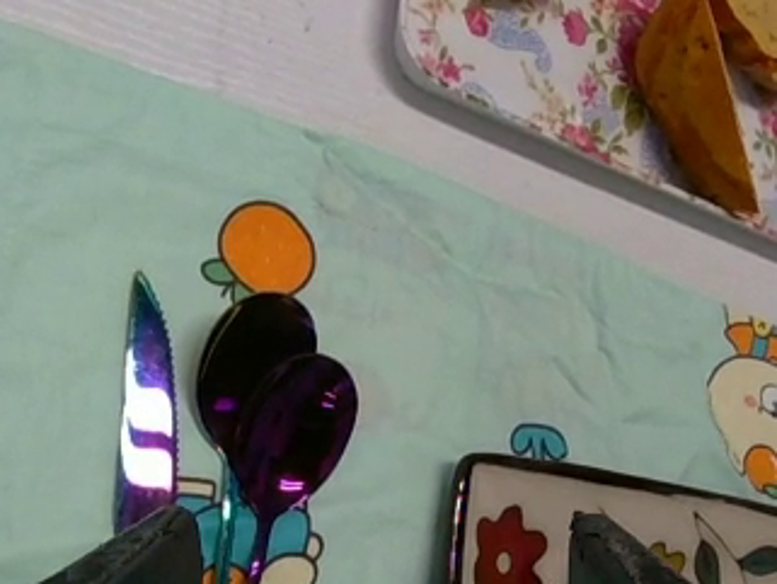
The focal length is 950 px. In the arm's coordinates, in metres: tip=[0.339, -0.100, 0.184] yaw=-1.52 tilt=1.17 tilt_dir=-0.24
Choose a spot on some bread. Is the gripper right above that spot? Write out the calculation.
Bread: at (775, 10)
Where the gripper would land: (92, 570)
Offset right in the picture ≈ 0.293 m
Offset up in the picture ≈ 0.276 m
Picture right, in the arm's axes = (cos(yaw), sin(yaw)) = (cos(-1.52), sin(-1.52)) = (0.051, -0.999)
Picture up, in the arm's axes = (-sin(yaw), cos(yaw)) = (0.999, 0.051)
Move = offset right × picture right + offset up × picture up = 0.293 × (0.051, -0.999) + 0.276 × (0.999, 0.051) = (0.291, -0.279) m
Target = tip + move = (0.339, -0.100) + (0.291, -0.279) = (0.630, -0.379) m
Distance to move = √(0.291² + (-0.279)²) = 0.403 m
Lined up (within 0.02 m)? 0.403 ≥ 0.02, so no
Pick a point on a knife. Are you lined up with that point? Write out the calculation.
Knife: at (146, 454)
Where the gripper would land: (92, 570)
Offset right in the picture ≈ 0.014 m
Offset up in the picture ≈ 0.036 m
Picture right, in the arm's axes = (cos(yaw), sin(yaw)) = (cos(-1.52), sin(-1.52)) = (0.051, -0.999)
Picture up, in the arm's axes = (-sin(yaw), cos(yaw)) = (0.999, 0.051)
Move = offset right × picture right + offset up × picture up = 0.014 × (0.051, -0.999) + 0.036 × (0.999, 0.051) = (0.037, -0.012) m
Target = tip + move = (0.339, -0.100) + (0.037, -0.012) = (0.376, -0.112) m
Distance to move = √(0.037² + (-0.012)²) = 0.039 m
Lined up (within 0.02 m)? 0.039 ≥ 0.02, so no
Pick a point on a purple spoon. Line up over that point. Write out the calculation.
Purple spoon: at (301, 415)
Where the gripper would land: (92, 570)
Offset right in the picture ≈ 0.055 m
Offset up in the picture ≈ 0.049 m
Picture right, in the arm's axes = (cos(yaw), sin(yaw)) = (cos(-1.52), sin(-1.52)) = (0.051, -0.999)
Picture up, in the arm's axes = (-sin(yaw), cos(yaw)) = (0.999, 0.051)
Move = offset right × picture right + offset up × picture up = 0.055 × (0.051, -0.999) + 0.049 × (0.999, 0.051) = (0.052, -0.052) m
Target = tip + move = (0.339, -0.100) + (0.052, -0.052) = (0.391, -0.152) m
Distance to move = √(0.052² + (-0.052)²) = 0.074 m
Lined up before the move (within 0.02 m)? 0.074 ≥ 0.02, so no
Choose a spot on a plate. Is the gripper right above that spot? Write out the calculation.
Plate: at (533, 64)
Where the gripper would land: (92, 570)
Offset right in the picture ≈ 0.164 m
Offset up in the picture ≈ 0.217 m
Picture right, in the arm's axes = (cos(yaw), sin(yaw)) = (cos(-1.52), sin(-1.52)) = (0.051, -0.999)
Picture up, in the arm's axes = (-sin(yaw), cos(yaw)) = (0.999, 0.051)
Move = offset right × picture right + offset up × picture up = 0.164 × (0.051, -0.999) + 0.217 × (0.999, 0.051) = (0.225, -0.153) m
Target = tip + move = (0.339, -0.100) + (0.225, -0.153) = (0.564, -0.253) m
Distance to move = √(0.225² + (-0.153)²) = 0.272 m
Lined up (within 0.02 m)? 0.272 ≥ 0.02, so no
